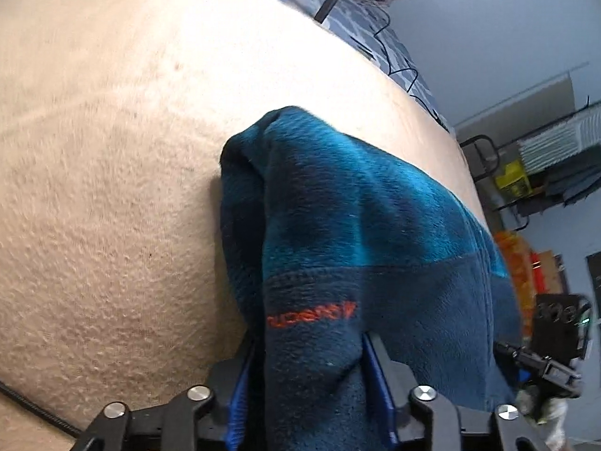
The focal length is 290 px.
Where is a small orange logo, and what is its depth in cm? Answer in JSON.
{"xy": [343, 310], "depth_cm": 9.9}
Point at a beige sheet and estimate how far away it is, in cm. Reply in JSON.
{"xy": [90, 98], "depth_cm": 10.7}
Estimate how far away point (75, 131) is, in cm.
10.0
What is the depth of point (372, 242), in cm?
12.4
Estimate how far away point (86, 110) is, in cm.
10.5
